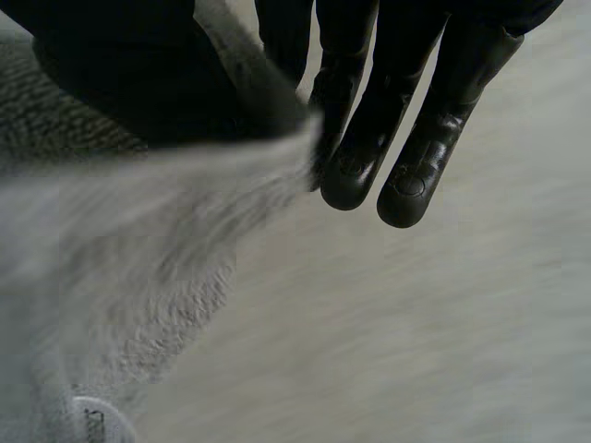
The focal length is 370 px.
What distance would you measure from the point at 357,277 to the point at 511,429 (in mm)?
318

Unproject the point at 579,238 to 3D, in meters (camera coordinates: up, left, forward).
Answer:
(-0.031, -0.444, 0.557)

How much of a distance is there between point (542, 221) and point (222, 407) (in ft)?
1.82

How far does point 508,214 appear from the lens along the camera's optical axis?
558 millimetres

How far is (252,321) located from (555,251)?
474 mm

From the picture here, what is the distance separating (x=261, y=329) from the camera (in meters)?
0.53

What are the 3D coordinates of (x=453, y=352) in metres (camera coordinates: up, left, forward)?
(-0.199, -0.241, 0.538)

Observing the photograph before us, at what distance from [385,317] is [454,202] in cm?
20.5

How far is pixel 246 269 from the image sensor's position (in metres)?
0.53

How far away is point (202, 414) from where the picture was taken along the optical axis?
510 millimetres

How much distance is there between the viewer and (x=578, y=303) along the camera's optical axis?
0.55 meters

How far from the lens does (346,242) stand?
545 mm

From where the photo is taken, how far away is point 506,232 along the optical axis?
556 mm

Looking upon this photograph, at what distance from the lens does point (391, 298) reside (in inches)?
21.29
